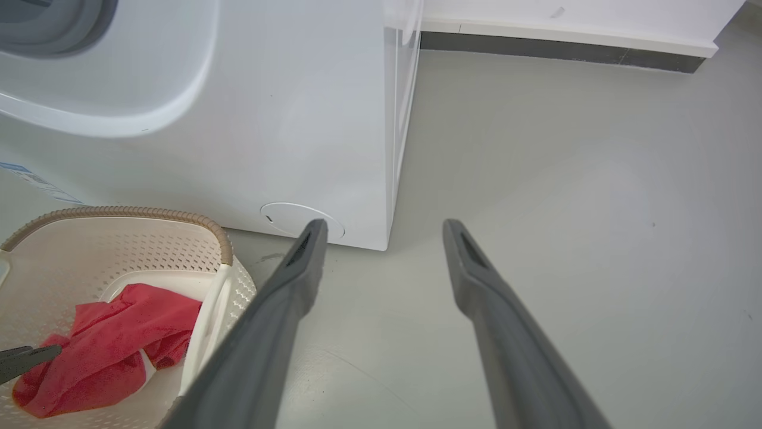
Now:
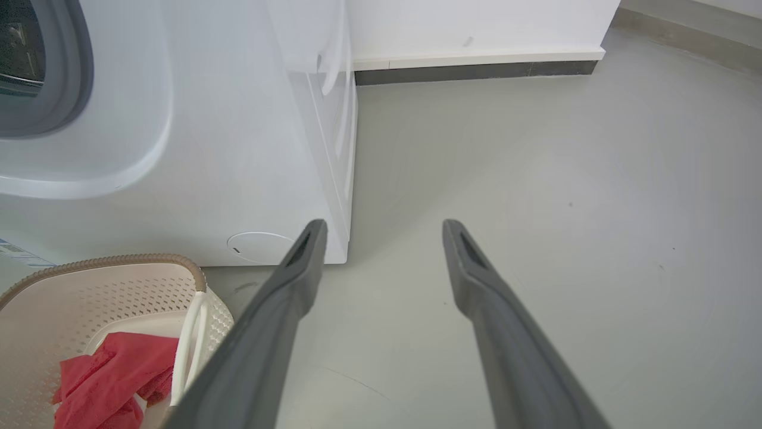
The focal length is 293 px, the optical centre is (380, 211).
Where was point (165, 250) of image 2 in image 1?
[193, 206]
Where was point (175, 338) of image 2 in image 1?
[194, 301]
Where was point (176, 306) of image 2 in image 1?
[198, 267]
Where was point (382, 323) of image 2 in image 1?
[416, 324]
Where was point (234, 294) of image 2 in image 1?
[260, 262]
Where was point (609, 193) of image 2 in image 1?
[700, 219]
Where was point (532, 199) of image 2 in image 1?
[608, 211]
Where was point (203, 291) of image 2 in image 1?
[229, 264]
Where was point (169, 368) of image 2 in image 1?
[185, 332]
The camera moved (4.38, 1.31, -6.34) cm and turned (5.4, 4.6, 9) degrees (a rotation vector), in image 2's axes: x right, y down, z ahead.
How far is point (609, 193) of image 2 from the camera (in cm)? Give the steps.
In image 1: (700, 219)
Lens distortion: too large to triangulate
Estimated depth ≈ 58.0 cm
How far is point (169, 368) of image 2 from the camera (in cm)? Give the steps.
In image 1: (185, 332)
Lens distortion: too large to triangulate
Estimated depth ≈ 40.7 cm
